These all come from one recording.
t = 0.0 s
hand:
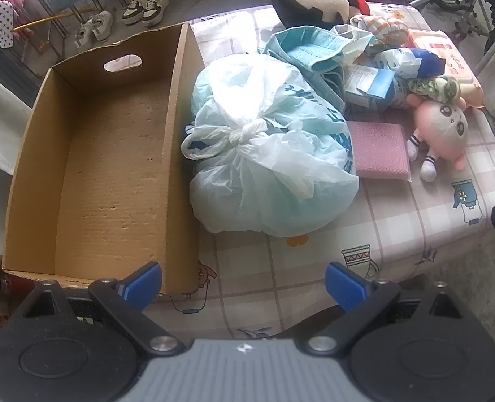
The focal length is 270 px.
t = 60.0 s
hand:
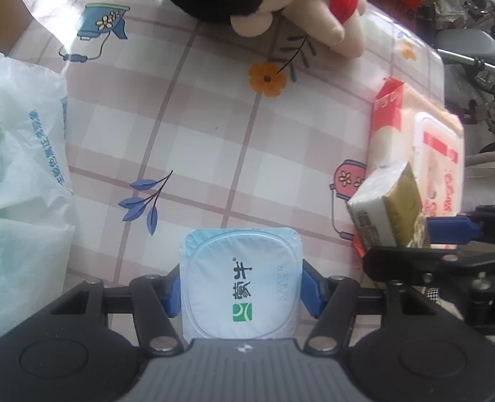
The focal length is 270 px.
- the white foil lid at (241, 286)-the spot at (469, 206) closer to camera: the white foil lid at (241, 286)
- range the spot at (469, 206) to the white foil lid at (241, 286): 104.5 centimeters
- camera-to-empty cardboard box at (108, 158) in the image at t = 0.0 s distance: 41.3 centimeters
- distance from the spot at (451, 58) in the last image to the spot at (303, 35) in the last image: 61.8 centimeters
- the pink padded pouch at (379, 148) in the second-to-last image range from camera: 34.2 centimeters
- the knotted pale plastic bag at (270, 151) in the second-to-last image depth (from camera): 22.8 centimeters
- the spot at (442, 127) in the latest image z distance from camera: 21.9 centimeters
